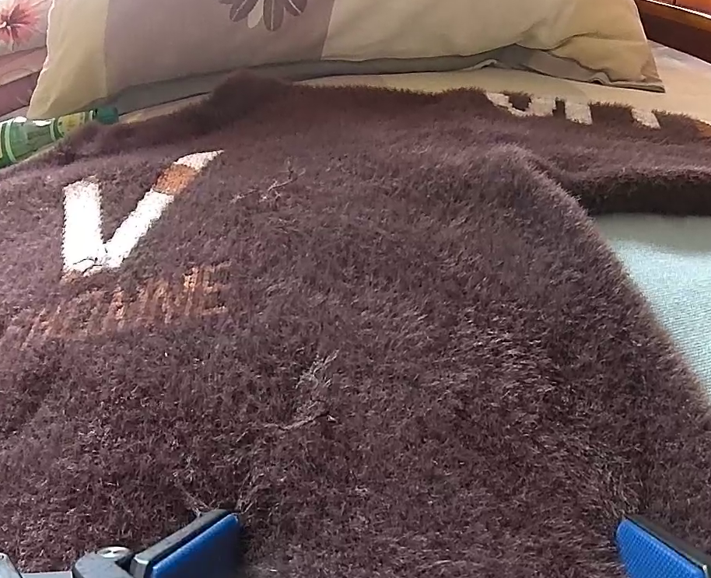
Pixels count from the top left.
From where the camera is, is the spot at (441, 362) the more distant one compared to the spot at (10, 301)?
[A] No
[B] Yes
A
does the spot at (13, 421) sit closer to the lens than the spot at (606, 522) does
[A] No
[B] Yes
A
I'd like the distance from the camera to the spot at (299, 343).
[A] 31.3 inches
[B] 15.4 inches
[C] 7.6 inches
C
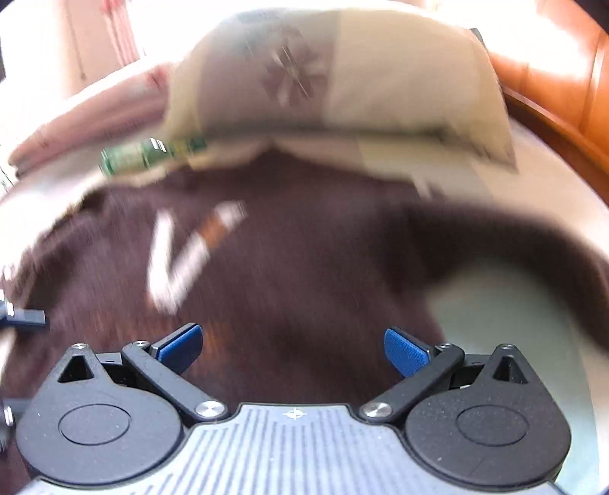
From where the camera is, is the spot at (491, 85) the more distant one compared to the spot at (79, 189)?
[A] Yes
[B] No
B
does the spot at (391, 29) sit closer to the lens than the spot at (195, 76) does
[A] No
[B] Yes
B
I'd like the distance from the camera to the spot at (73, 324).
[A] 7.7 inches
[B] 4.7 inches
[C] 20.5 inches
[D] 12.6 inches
A
